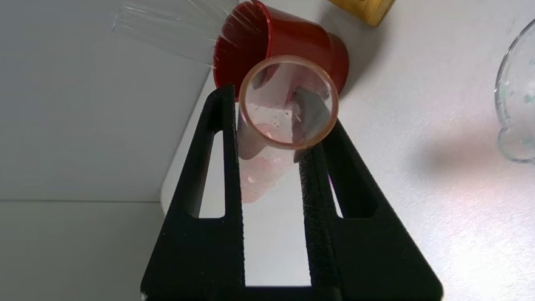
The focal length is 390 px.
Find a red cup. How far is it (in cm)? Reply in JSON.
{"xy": [279, 34], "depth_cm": 28.3}
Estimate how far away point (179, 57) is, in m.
0.515
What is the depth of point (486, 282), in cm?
22.3
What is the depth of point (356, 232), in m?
0.077
